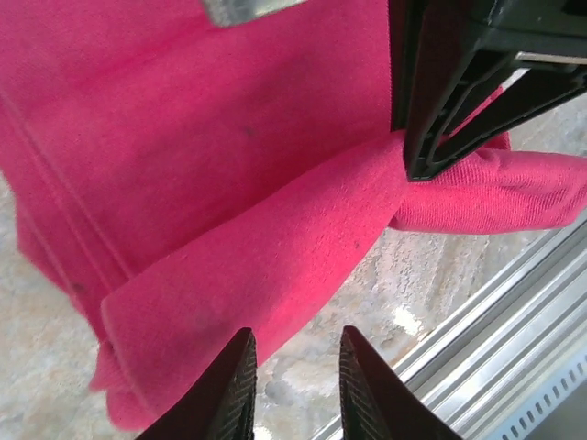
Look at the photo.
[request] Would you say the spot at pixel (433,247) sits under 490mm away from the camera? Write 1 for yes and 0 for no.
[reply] 1
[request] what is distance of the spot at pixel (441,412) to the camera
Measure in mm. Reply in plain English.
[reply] 294mm, roughly.
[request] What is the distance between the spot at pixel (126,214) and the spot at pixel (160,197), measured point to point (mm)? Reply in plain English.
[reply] It's about 19mm.
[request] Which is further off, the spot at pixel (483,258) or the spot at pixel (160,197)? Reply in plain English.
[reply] The spot at pixel (483,258) is further away.
